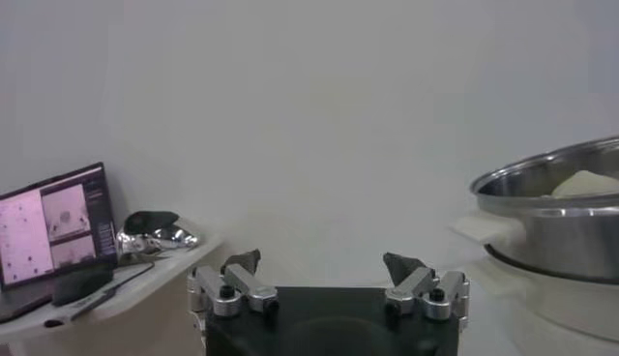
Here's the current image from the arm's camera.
Of the surface at (47,209) and the surface at (463,140), the one with the larger depth is the surface at (47,209).
The surface at (288,183) has a depth from the camera of 28.1 inches.
Comparing how far the surface at (397,109) and the surface at (55,291) are from the camera, the nearer is the surface at (55,291).
The distance from the camera to the surface at (210,170) comes out to 28.9 inches.
The estimated depth of the surface at (368,180) from the camera is 27.1 inches.
